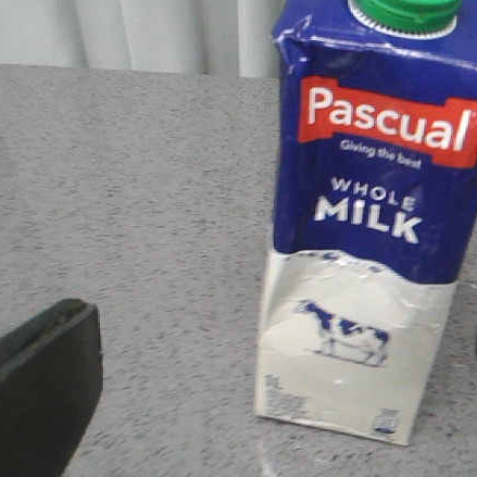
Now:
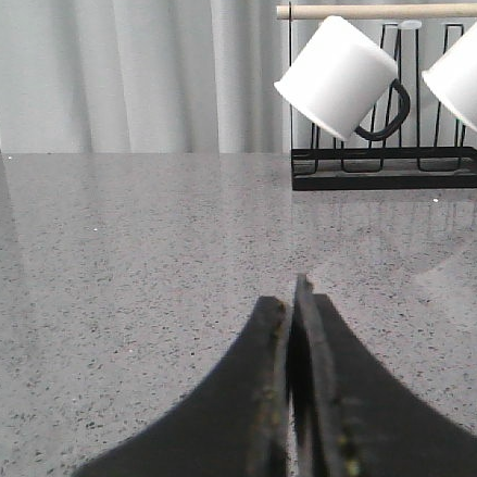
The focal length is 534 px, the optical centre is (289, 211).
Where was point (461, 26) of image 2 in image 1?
out of view
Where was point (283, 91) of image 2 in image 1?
hidden
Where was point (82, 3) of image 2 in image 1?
out of view
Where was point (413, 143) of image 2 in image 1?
out of view
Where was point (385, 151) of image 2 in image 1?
hidden
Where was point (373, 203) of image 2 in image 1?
hidden
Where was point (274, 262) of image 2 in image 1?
hidden
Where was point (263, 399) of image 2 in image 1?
on the gripper
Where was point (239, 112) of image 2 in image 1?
[266, 30]
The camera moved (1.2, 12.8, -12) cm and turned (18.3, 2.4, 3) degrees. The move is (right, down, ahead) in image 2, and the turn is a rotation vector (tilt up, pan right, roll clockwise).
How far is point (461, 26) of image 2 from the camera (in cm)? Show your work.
Match in image 1: out of view, so can't triangulate
Estimated depth ≈ 57.7 cm
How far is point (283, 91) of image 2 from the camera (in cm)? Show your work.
Match in image 1: hidden, so can't triangulate
Estimated depth ≈ 50.4 cm
